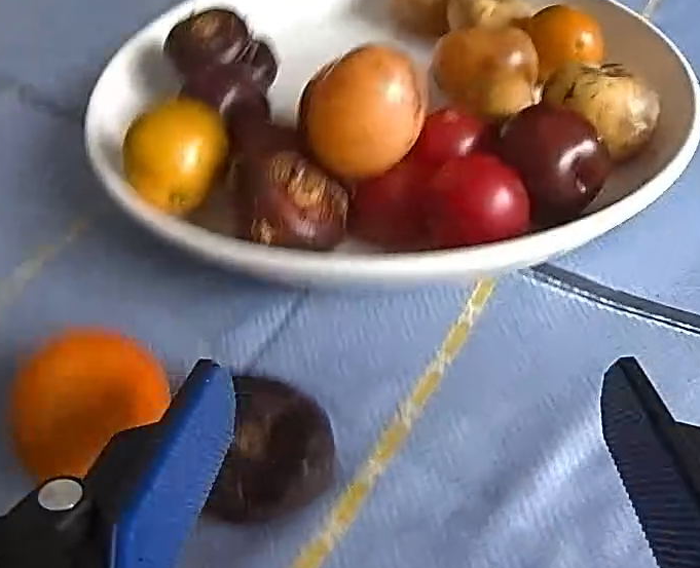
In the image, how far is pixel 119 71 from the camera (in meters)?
0.26

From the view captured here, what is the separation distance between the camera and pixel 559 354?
0.608 feet

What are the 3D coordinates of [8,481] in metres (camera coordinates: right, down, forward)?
(-0.106, 0.063, 0.170)

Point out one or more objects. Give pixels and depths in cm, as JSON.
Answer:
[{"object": "orange", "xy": [85, 402], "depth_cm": 14.2}, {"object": "dark brown fruit", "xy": [279, 448], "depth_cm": 15.3}]

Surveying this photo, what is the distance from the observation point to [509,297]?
202 mm

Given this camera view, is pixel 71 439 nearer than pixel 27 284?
Yes

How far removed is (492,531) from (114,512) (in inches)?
4.14

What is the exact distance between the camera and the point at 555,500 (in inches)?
6.08

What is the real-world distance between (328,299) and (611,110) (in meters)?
0.12

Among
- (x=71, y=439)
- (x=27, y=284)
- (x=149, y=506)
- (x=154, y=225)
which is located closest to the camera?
(x=149, y=506)

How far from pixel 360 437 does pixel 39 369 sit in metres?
0.09

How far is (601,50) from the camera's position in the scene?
256mm

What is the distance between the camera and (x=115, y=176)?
20.4cm

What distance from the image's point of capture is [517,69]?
228 mm

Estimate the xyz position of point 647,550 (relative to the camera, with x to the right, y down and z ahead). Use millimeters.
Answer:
(74, 71, 140)

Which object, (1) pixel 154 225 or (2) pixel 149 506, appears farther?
(1) pixel 154 225

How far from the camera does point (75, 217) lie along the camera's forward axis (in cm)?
25.2

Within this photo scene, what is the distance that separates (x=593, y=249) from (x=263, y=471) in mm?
136
